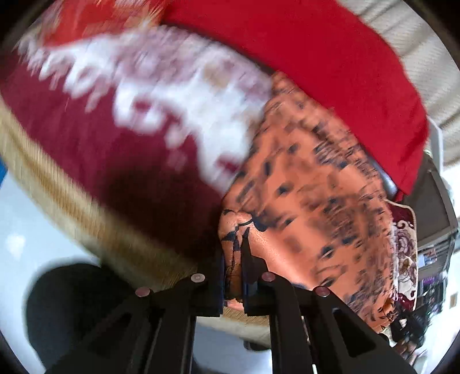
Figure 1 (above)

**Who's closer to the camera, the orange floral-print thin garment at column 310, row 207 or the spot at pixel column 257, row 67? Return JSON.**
{"value": "orange floral-print thin garment at column 310, row 207"}

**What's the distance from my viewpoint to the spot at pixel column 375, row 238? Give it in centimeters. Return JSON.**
{"value_cm": 22.2}

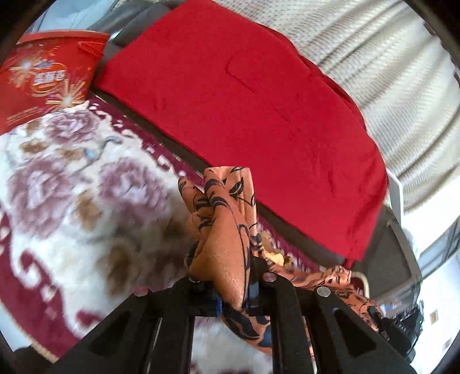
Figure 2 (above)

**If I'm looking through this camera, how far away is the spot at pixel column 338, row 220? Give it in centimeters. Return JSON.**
{"value_cm": 52.8}

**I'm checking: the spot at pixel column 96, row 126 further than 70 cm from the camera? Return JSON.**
{"value": false}

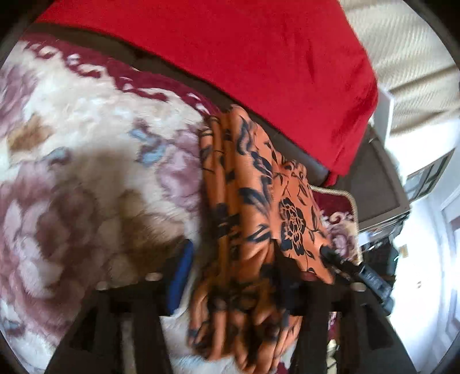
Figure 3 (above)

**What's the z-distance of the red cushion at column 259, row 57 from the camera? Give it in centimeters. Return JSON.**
{"value_cm": 24.2}

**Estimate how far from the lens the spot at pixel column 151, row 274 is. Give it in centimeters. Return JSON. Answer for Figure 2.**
{"value_cm": 21.6}

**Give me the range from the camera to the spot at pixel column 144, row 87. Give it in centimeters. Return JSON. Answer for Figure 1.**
{"value_cm": 13.8}

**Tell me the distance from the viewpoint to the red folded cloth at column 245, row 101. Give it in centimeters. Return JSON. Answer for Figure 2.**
{"value_cm": 42.4}

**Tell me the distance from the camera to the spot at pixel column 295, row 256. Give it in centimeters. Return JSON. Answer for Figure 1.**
{"value_cm": 14.6}

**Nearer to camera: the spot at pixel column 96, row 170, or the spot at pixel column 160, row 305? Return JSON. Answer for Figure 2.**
{"value": "spot at pixel column 160, row 305"}

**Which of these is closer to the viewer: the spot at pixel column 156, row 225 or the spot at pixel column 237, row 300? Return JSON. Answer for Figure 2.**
{"value": "spot at pixel column 237, row 300"}

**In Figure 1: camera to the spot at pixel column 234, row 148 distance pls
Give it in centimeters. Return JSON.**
{"value_cm": 17.1}

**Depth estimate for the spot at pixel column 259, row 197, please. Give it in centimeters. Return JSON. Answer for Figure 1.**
{"value_cm": 15.2}

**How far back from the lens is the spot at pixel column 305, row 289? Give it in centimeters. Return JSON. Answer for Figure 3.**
{"value_cm": 6.7}

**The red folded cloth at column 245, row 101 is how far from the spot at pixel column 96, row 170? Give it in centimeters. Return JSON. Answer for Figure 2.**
{"value_cm": 39.0}

